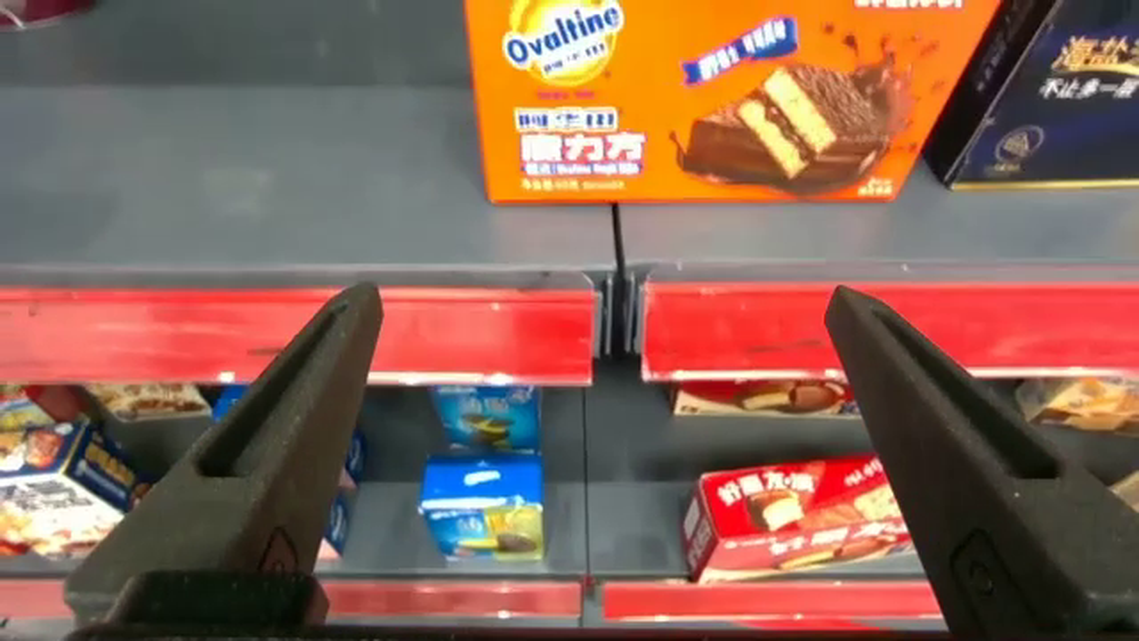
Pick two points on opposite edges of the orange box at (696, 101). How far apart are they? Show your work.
Actual size ~ 16.9 cm
Opposite edges: (477, 101), (944, 101)
Apparent size = 944 - 477 = 467 px
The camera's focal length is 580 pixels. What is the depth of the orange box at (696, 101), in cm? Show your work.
Depth = focal length * actual size / apparent size = 580 * 16.9 / 467 = 21.0 cm
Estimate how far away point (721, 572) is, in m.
0.513
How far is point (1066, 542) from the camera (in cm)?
6.8
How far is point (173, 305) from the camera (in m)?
0.221
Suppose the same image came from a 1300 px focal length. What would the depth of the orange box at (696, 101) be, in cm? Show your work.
Depth = focal length * actual size / apparent size = 1300 * 16.9 / 467 = 47.0 cm
